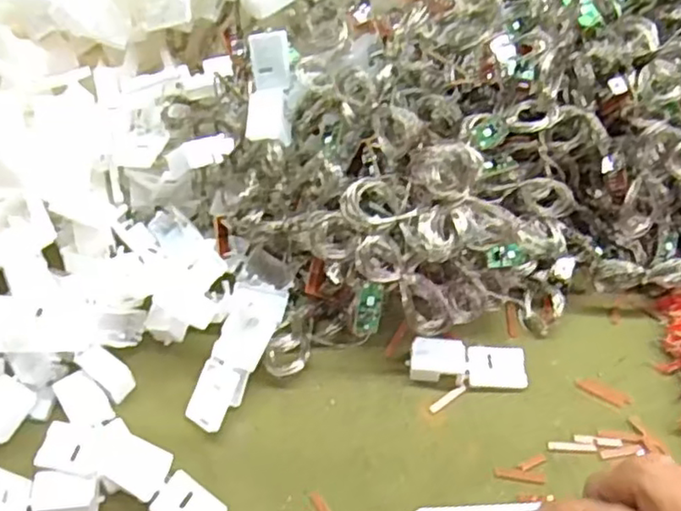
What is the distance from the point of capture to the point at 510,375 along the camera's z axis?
0.311 metres

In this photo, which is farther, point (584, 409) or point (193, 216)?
point (193, 216)

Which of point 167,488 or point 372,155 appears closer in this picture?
point 167,488

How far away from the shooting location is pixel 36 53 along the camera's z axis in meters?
0.314

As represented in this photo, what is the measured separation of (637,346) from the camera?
0.332 m

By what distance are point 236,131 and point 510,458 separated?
7.67 inches

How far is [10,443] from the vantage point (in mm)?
282

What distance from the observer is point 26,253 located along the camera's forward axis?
294 millimetres

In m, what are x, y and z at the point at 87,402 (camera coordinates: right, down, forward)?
(-0.113, 0.066, 0.287)

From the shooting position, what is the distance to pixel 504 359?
31.5 cm

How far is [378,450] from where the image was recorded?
0.955 feet

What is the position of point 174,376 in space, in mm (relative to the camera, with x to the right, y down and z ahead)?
(-78, 57, 304)

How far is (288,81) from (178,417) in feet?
0.541

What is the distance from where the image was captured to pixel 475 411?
0.992ft

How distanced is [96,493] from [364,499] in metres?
0.111

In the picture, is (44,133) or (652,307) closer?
(44,133)

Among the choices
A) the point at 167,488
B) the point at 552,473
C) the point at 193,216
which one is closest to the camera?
the point at 167,488

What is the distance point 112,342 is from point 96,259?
4.2 cm

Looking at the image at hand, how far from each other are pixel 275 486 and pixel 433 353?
9.4cm

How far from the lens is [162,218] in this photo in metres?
0.332

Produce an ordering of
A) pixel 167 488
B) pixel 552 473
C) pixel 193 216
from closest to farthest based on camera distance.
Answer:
pixel 167 488 → pixel 552 473 → pixel 193 216

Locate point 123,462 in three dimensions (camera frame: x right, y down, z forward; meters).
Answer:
(-0.090, 0.086, 0.266)

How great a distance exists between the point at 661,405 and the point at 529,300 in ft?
0.249
